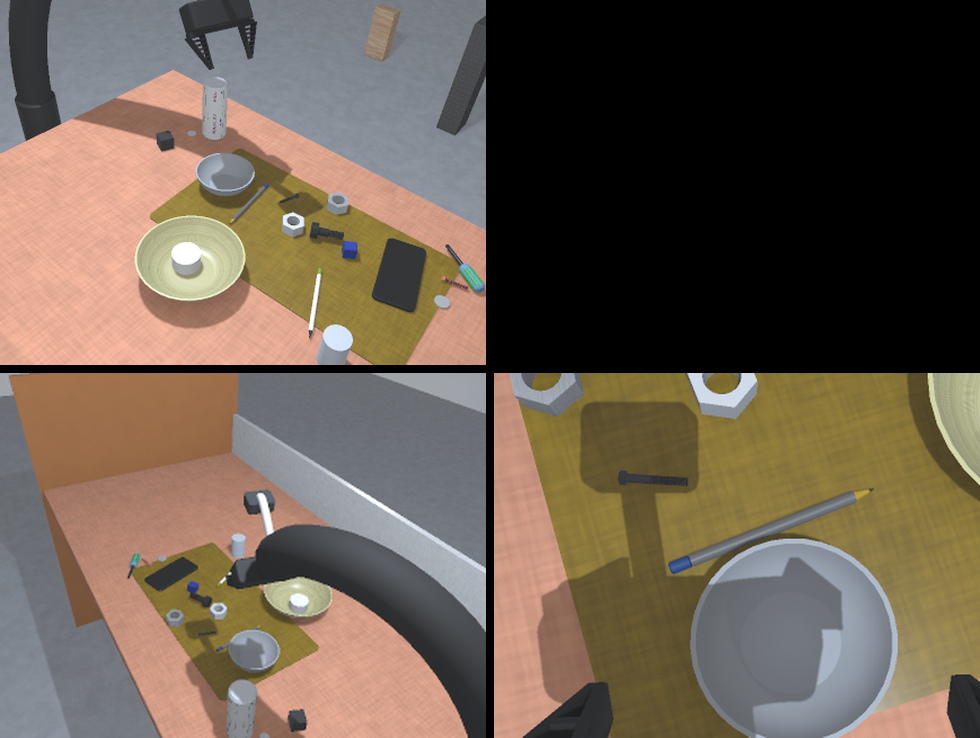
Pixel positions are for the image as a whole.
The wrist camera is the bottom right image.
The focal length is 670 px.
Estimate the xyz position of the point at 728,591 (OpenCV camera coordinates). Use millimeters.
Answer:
(-5, 21, 396)

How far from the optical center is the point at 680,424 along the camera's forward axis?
1.431 feet

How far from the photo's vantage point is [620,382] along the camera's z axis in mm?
442

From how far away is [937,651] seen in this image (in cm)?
40.9

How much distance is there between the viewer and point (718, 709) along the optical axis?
0.369m

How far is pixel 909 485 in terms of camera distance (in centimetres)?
42.6

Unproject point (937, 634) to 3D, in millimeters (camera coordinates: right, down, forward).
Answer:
(124, 49, 411)

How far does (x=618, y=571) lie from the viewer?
423mm

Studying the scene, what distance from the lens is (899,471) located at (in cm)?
42.7

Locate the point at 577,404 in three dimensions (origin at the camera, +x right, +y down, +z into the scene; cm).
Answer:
(-10.3, -9.7, 44.0)

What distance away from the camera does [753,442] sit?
433 mm

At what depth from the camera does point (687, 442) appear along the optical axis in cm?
43.4
